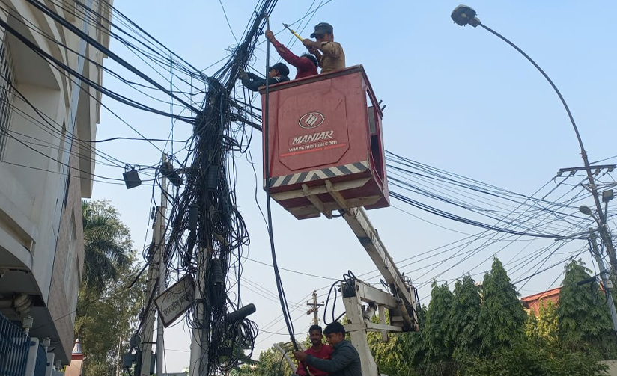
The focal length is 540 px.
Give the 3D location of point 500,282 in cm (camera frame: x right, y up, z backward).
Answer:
(910, -447, -2588)

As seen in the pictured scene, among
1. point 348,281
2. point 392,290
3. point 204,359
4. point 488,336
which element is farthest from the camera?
point 488,336

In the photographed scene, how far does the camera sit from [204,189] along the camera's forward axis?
775cm

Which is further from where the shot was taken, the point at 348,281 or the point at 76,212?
the point at 76,212

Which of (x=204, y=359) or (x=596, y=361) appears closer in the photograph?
(x=204, y=359)

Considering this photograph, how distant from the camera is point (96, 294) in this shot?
96.8 ft

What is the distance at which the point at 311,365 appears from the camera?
5.22 m

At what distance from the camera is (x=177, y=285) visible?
706 centimetres

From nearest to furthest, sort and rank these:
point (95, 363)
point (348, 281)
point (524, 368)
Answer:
1. point (348, 281)
2. point (524, 368)
3. point (95, 363)

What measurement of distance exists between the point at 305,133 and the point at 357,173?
845mm

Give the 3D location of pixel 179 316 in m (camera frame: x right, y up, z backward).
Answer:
(-1.68, -1.67, -7.03)

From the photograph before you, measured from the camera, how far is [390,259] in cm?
1028

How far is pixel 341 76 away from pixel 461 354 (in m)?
21.0

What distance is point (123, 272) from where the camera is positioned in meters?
31.7

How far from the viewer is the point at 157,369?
10231 millimetres

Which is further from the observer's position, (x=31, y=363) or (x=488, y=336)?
(x=488, y=336)

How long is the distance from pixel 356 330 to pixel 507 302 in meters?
19.7

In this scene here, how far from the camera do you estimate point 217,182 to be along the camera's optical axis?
25.3 ft

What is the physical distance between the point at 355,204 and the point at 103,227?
25.9m

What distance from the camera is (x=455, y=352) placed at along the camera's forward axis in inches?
979

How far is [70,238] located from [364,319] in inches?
306

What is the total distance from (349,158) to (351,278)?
2.40 meters

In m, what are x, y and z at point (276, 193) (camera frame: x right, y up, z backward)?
(-0.39, -0.06, -6.63)
